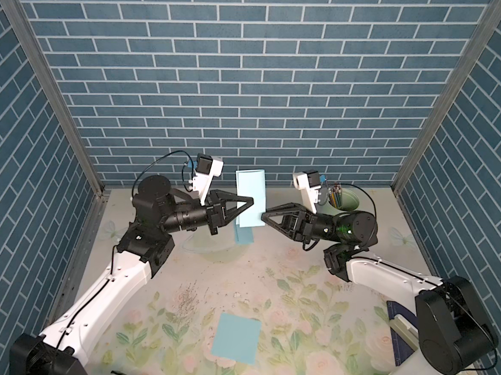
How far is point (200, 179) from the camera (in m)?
0.592
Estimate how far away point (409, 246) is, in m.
1.069
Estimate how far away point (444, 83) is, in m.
0.950
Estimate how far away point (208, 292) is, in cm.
95.2
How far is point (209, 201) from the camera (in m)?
0.587
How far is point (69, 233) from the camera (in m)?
1.069
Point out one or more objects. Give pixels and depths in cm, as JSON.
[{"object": "coloured pencils in cup", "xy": [334, 192], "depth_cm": 98.1}]
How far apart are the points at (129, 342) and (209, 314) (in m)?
0.228
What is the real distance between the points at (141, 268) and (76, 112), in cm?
73.7
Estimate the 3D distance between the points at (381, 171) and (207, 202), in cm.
90.3
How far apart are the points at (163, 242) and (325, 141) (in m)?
0.767
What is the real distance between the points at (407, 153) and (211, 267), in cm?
82.8
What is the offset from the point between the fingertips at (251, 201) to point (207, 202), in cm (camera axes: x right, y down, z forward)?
-8.5, 0.5, -6.3
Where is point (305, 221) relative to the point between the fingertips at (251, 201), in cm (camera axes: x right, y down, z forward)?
11.3, 4.1, 1.4
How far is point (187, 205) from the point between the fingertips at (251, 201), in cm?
13.3
